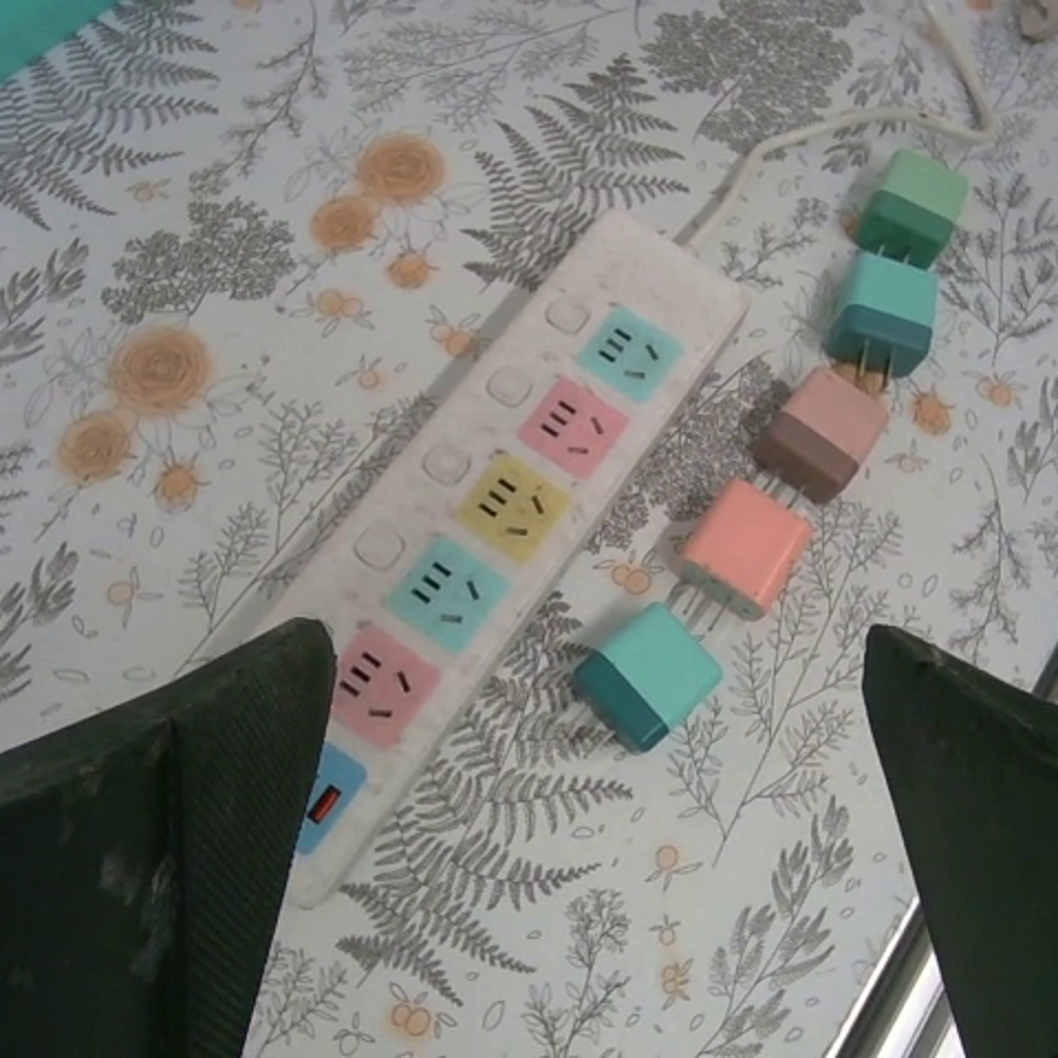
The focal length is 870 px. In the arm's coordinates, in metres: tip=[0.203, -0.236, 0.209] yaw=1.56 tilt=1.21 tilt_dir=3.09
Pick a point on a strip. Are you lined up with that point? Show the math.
Strip: pixel (552, 441)
Where the gripper would land if lowered straight down: (544, 750)
Gap right in the image: about -0.001 m
Gap up in the image: about 0.117 m
Image right, in the arm's axes = (cos(yaw), sin(yaw)) = (cos(1.56), sin(1.56)) = (0.011, 1.000)
Image up, in the arm's axes = (-sin(yaw), cos(yaw)) = (-1.000, 0.011)
Move = gap right * image right + gap up * image up = -0.001 * (0.011, 1.000) + 0.117 * (-1.000, 0.011) = (-0.117, 0.000) m
New position = tip + move = (0.203, -0.236) + (-0.117, 0.000) = (0.086, -0.236) m
Length of the move = sqrt((-0.117)^2 + 0.000^2) = 0.117 m
Lined up (within 0.02 m)? 0.117 >= 0.02, so no
